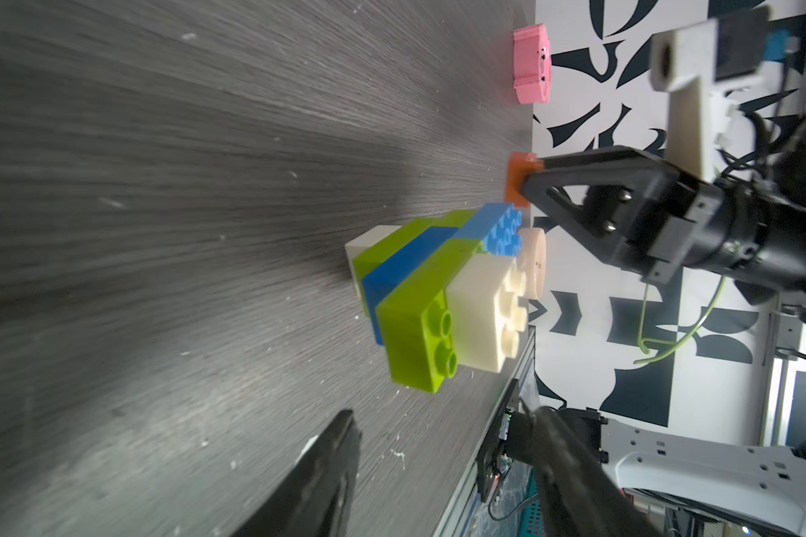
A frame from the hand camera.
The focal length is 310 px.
sideways move to the top blue brick at pixel [493, 225] (cm): right 3
fingertips to the lime green brick at pixel [415, 320] (cm): 3
end effector approach offset of the top blue brick at pixel [493, 225] (cm): 8
